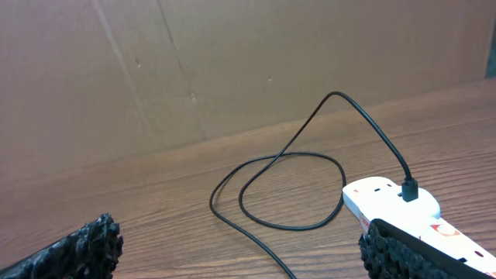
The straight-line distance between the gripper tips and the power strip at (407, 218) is 8.1 inches.
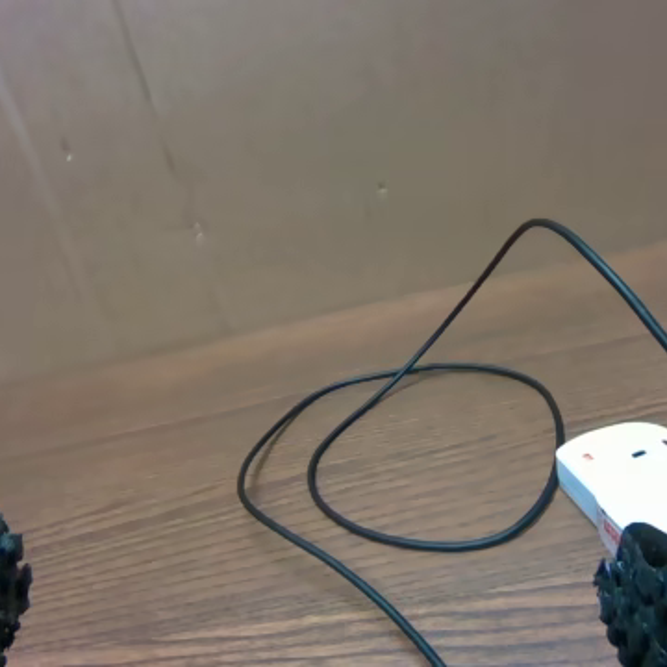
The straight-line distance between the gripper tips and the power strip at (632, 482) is 8.5 inches.
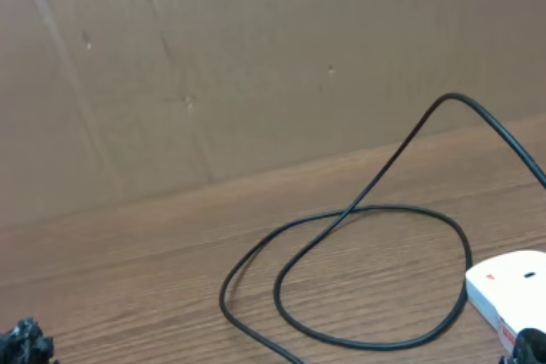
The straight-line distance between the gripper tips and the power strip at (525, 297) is 8.5 inches.
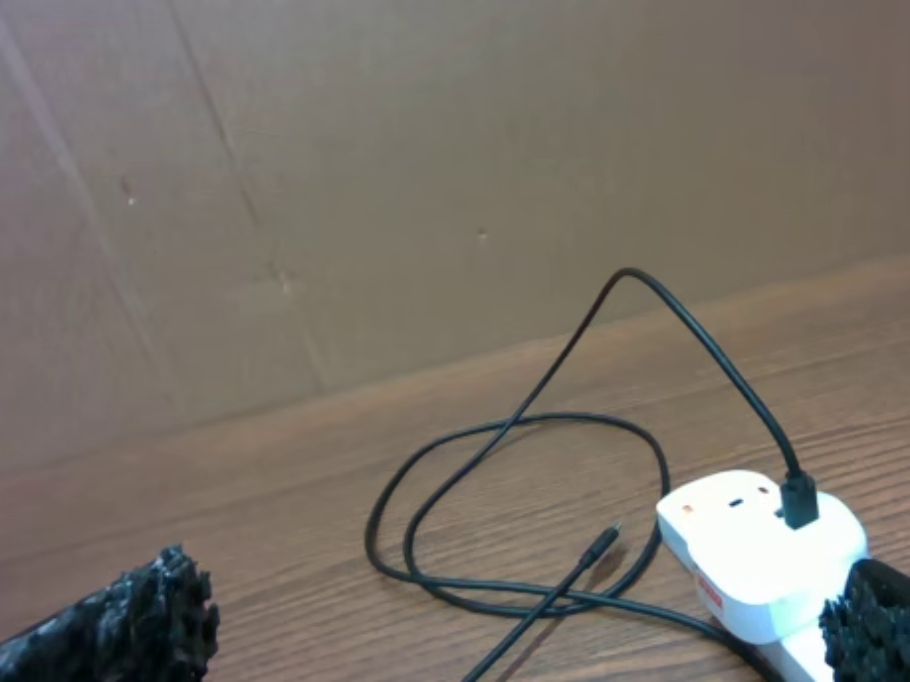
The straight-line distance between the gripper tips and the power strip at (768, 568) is 7.5 inches.
